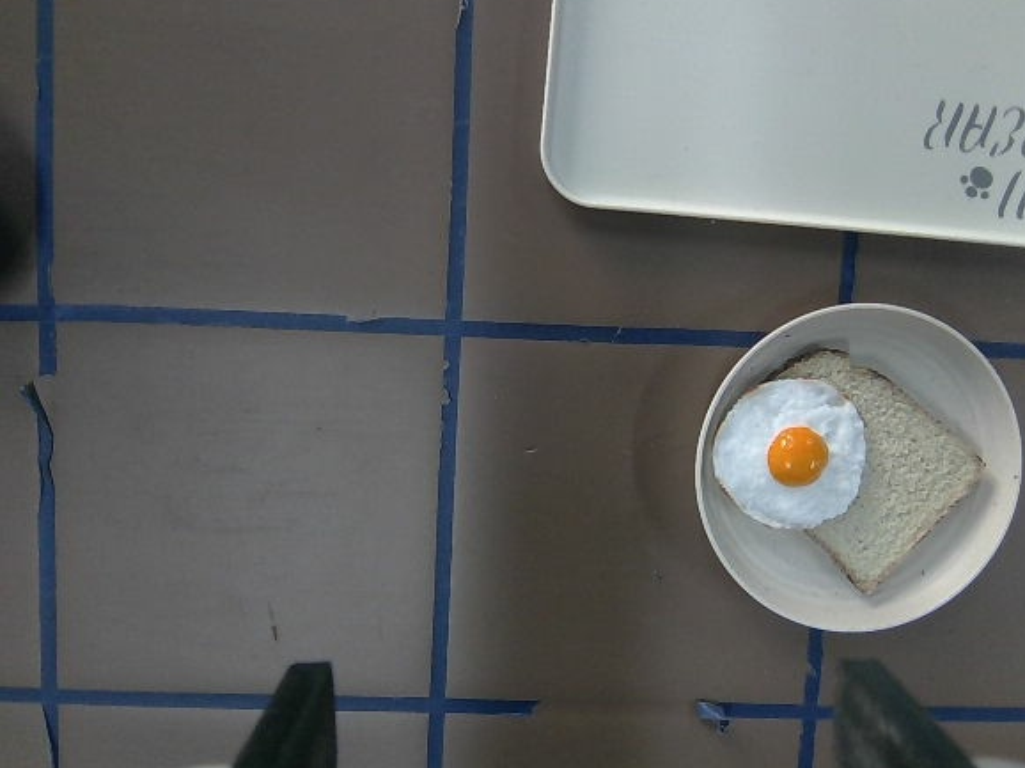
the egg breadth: 9.1 centimetres.
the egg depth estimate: 48.1 centimetres.
